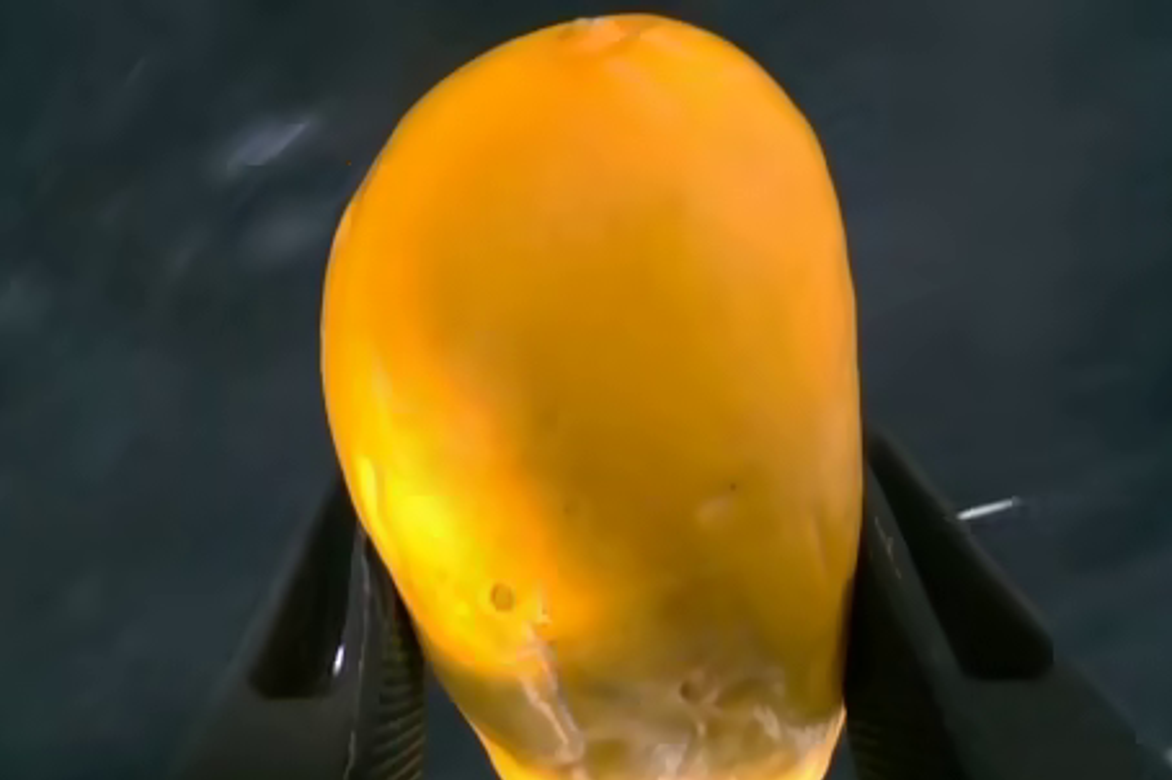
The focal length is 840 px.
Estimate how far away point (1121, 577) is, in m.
0.311
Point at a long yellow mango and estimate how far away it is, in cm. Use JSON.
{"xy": [597, 411], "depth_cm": 6.8}
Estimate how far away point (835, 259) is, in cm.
7.4
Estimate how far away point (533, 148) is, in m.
0.065
